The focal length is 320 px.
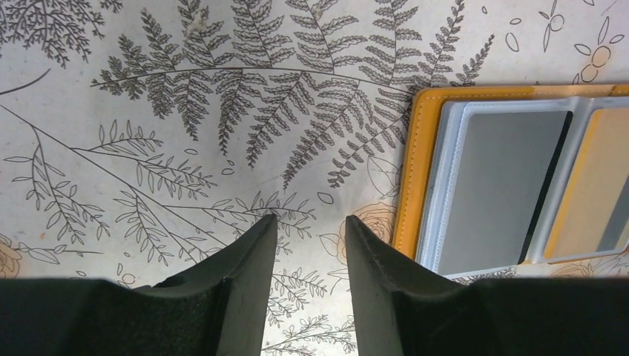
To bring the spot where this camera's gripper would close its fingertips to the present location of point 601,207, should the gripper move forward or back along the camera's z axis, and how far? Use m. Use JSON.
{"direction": "forward", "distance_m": 0.020}

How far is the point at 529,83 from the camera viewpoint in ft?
0.473

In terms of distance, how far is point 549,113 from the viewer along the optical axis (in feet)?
0.456

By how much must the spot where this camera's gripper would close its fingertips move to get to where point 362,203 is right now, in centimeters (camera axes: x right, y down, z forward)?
(2.4, -0.8, 0.5)

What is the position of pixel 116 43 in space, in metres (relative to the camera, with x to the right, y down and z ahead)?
(-0.070, -0.049, 0.111)

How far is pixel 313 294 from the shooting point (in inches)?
6.80

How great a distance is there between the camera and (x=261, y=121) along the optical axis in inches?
5.14

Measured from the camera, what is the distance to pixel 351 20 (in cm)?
12.1

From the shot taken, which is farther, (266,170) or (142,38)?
(266,170)

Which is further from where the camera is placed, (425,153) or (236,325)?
(425,153)

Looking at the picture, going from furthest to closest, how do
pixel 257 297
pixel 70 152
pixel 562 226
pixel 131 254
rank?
pixel 562 226 > pixel 131 254 > pixel 70 152 > pixel 257 297

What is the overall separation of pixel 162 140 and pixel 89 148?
2.8 cm

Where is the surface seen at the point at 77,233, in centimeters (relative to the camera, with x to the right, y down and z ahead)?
(-10.3, 2.3, 13.6)

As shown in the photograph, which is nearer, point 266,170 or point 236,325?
point 236,325

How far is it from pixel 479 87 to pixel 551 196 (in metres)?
0.071

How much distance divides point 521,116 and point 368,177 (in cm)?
7.1

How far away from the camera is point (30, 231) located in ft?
0.435

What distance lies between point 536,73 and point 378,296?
0.436ft

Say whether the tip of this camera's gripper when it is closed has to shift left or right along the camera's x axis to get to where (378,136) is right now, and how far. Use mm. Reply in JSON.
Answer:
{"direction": "right", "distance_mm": 30}

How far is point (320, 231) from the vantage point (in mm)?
157

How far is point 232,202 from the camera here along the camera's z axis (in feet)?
0.469

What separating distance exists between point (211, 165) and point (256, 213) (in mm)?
30

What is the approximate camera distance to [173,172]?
0.133 meters

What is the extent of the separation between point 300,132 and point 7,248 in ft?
0.440

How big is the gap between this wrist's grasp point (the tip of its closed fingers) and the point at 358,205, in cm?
2.4

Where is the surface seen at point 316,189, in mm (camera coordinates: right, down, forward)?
(0, 4, 148)

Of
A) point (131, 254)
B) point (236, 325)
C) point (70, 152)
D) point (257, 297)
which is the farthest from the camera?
point (131, 254)
